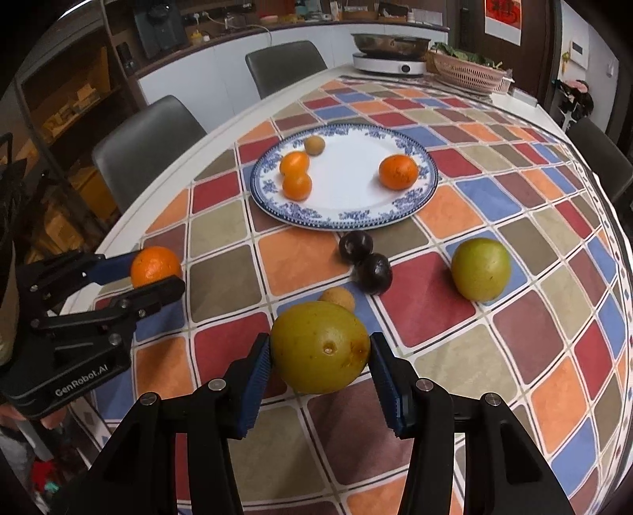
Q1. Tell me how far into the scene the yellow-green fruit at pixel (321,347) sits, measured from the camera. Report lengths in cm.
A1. The depth is 10.0cm.

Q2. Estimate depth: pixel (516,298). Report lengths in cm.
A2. It's 16.2cm away.

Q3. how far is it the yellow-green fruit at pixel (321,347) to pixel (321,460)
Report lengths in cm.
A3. About 9.3cm.

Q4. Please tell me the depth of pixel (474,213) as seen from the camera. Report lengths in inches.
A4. Approximately 8.5in.

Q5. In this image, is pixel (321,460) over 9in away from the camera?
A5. nope

